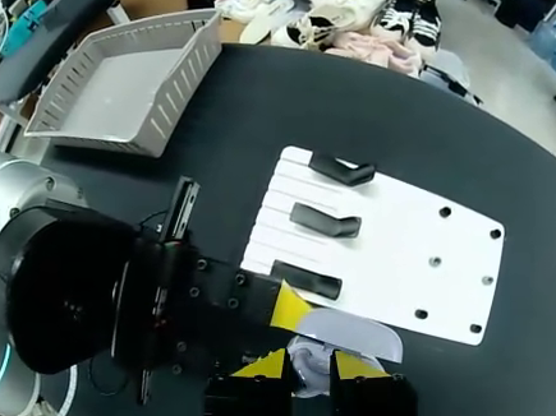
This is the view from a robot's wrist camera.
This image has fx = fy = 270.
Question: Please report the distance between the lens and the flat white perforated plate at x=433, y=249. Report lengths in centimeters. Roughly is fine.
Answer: 26

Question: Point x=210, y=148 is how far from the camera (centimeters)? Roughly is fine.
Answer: 33

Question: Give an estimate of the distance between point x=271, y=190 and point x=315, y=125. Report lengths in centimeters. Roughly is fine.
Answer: 10

